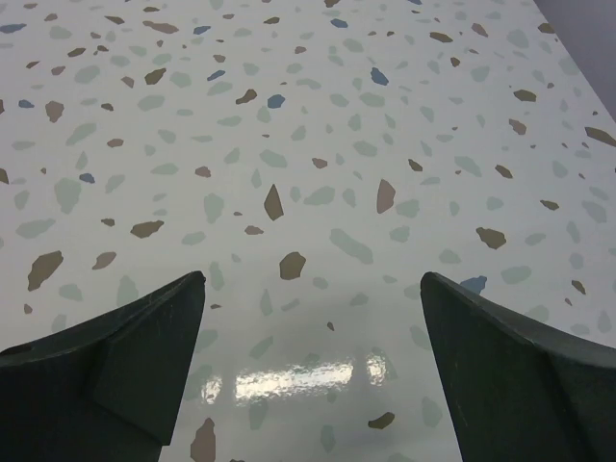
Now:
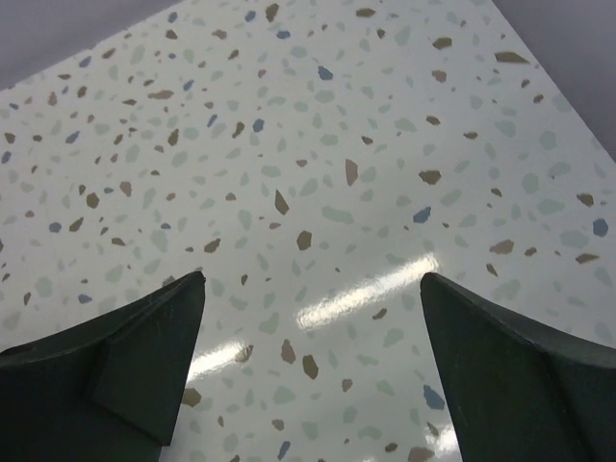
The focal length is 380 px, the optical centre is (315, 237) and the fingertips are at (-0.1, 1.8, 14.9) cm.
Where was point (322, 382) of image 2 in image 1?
out of view
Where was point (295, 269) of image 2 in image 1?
[263, 305]
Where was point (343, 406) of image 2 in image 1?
out of view
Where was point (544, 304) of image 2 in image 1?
out of view
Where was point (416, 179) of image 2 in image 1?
[472, 234]
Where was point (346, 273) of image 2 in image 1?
[342, 336]
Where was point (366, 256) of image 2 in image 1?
[380, 319]
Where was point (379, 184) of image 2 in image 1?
[420, 224]
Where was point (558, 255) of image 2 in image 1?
out of view
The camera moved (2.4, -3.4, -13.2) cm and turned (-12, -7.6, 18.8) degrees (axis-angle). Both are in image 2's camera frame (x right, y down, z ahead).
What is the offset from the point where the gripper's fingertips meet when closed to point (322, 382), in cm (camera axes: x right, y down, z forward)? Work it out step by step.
In image 1: out of view, so can't triangulate
Estimated depth ~ 32.0 cm
Right of the camera = (x - centre x) * depth / focal length = (322 - 315) * 32.0 / 380 = 0.6 cm
Down from the camera = (y - centre y) * depth / focal length = (382 - 237) * 32.0 / 380 = 12.2 cm
From the fingertips = (right, down, depth) - fingertips = (0.6, 12.2, 32.0) - (-0.1, 1.8, 14.9) = (0.7, 10.4, 17.1) cm
Between the fingers? no
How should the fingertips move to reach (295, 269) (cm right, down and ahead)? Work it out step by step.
In image 1: (263, 305)
Lens distortion: small
With the camera's turn undone = (263, 305) rotated by (12, 7.6, -18.8) degrees = (325, 230)
Disparity in y = 230 - 269 = -39 px
Pixels from centre = 230 - 237 = -7 px
Depth = (focal length * move down - pixels from centre * move ahead) / disparity = (380 * (-3.4) - (-7) * (-13.2)) / (-39) = (-1292 - 92.4) / (-39) = -1384.4 / (-39) = 35.5 cm
Right of the camera = (x - centre x) * depth / focal length = (295 - 315) * 35.5 / 380 = -1.9 cm
Down from the camera = (y - centre y) * depth / focal length = (269 - 237) * 35.5 / 380 = 3.0 cm
From the fingertips = (right, down, depth) - fingertips = (-1.9, 3.0, 35.5) - (-0.1, 1.8, 14.9) = (-1.8, 1.2, 20.6) cm
Between the fingers? no
